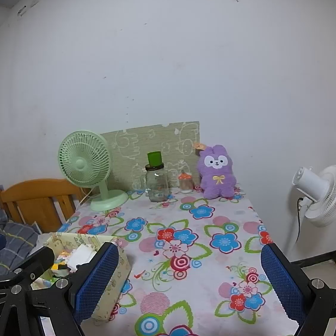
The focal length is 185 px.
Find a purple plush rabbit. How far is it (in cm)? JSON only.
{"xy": [218, 173], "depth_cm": 68.6}
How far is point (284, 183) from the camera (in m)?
0.832
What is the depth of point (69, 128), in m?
0.718
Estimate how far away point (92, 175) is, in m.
0.591
